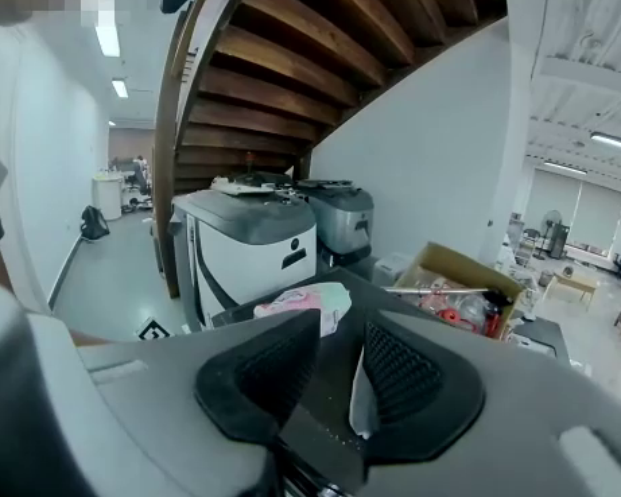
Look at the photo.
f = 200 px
If you stretched a string from pixel 367,144 straight to pixel 248,62, how long would it be (meters)?

Roughly 1.06 m.

What's the 3D distance pixel 438,82 to pixel 256,160 (meters)?

Best guess: 1.73 m.

What's the camera's distance to pixel 248,62 (meters)?

Somewhere near 0.80 m.

From the camera, how far is pixel 367,144 (meters)?

Estimated at 1.47 m.

